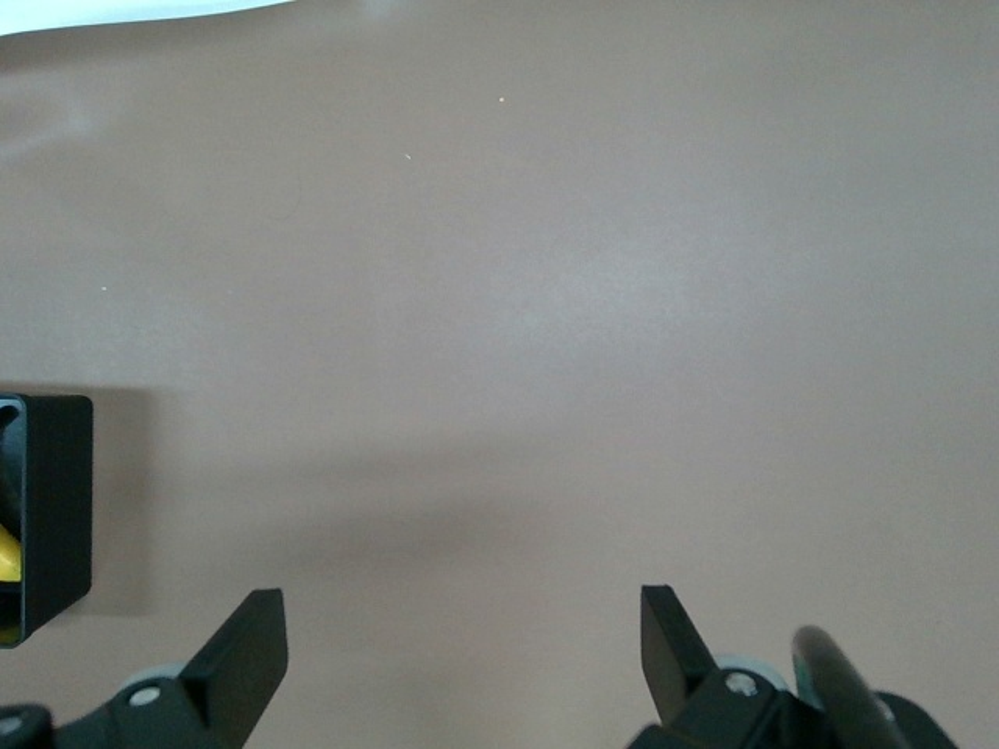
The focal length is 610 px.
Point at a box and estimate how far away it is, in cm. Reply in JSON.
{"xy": [55, 515], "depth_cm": 59.6}
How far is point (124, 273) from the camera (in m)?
0.655
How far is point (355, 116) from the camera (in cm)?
64.0
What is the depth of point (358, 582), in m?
0.656
